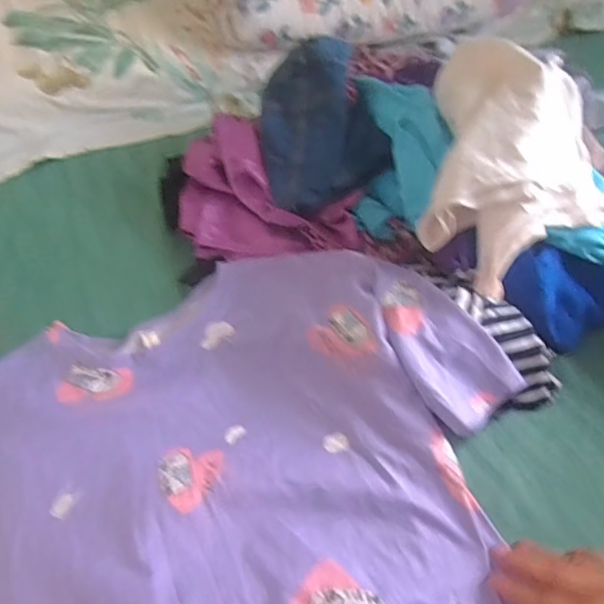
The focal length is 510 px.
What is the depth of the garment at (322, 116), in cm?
64.3
